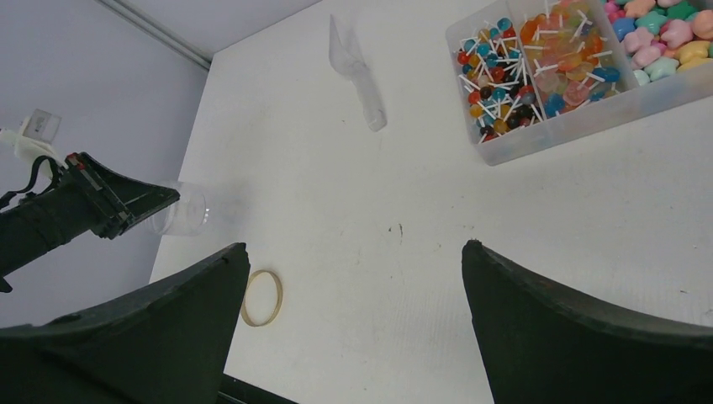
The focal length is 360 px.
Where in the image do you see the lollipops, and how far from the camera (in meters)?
[497,76], 0.401 meters

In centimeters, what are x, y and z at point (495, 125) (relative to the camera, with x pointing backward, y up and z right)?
(-38.6, 8.5, 14.8)

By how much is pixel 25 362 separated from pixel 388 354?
40.5 centimetres

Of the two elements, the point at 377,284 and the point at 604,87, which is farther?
the point at 377,284

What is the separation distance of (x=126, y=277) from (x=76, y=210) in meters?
0.455

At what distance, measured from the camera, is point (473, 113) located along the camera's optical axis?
0.394 m

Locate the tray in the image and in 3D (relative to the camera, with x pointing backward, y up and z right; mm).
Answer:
(588, 114), at (-326, 83, 211)

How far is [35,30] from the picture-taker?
2.271ft

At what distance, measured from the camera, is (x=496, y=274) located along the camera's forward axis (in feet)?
0.362

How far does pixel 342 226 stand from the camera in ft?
1.693

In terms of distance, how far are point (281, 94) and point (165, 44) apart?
0.415 meters

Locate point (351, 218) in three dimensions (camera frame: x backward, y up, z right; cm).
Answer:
(-51.1, -1.8, -0.8)

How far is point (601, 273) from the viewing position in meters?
0.319

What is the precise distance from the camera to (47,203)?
15.47 inches

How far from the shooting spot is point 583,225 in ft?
1.110

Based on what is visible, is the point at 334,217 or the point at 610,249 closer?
the point at 610,249

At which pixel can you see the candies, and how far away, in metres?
(657, 34), 0.326 metres

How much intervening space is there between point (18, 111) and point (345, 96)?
612 mm

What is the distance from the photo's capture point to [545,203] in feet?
1.195

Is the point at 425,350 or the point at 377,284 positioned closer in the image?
the point at 425,350
